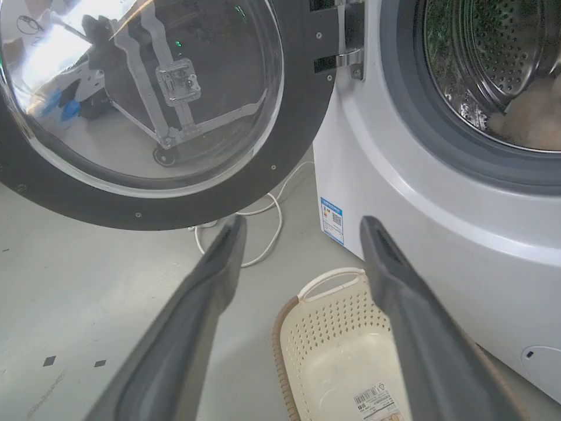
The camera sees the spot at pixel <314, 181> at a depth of 0.959 meters.
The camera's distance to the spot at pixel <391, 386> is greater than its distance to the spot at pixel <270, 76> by 0.080 meters.
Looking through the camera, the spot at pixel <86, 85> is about 0.327 meters away.
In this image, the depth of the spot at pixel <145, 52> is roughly 0.327 meters.
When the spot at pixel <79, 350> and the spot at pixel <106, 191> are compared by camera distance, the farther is the spot at pixel <79, 350>.
